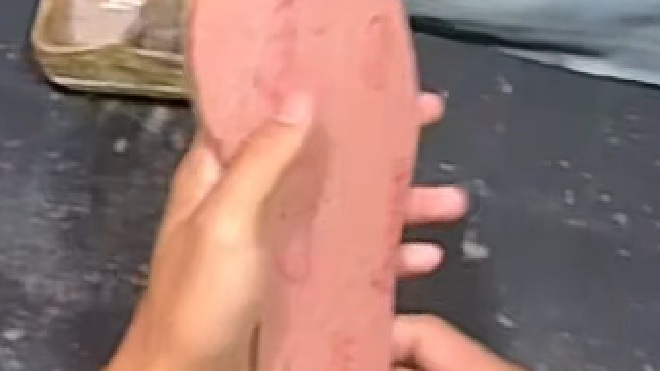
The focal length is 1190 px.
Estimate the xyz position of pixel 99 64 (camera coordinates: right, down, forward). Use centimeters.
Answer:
(-12.5, -6.5, 64.6)

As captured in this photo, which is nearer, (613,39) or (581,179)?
(581,179)

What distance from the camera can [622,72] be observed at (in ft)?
3.314

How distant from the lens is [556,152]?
0.666 metres

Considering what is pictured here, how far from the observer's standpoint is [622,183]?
663mm

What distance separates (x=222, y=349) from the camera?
0.398 m

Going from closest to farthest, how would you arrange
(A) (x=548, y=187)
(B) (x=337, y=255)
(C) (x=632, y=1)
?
(B) (x=337, y=255), (A) (x=548, y=187), (C) (x=632, y=1)

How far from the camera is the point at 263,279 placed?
40.1cm

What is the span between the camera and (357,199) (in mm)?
441

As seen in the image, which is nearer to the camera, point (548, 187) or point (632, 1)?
point (548, 187)

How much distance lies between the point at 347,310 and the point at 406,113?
0.077 m

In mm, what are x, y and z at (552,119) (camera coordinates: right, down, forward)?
(125, -37, 673)

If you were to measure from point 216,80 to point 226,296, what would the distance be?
0.077 meters

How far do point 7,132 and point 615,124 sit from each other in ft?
1.146

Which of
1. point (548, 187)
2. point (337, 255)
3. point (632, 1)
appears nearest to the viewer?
point (337, 255)

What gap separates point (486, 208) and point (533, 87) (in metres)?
0.078

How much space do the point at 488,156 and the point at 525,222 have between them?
4.2cm

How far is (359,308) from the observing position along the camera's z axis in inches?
17.43

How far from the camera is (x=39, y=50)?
0.639 m

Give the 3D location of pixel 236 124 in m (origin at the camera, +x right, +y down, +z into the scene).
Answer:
(-0.033, -0.022, 0.420)

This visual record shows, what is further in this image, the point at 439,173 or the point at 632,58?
the point at 632,58

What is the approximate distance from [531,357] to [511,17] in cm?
39.0

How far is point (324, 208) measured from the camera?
1.428 feet
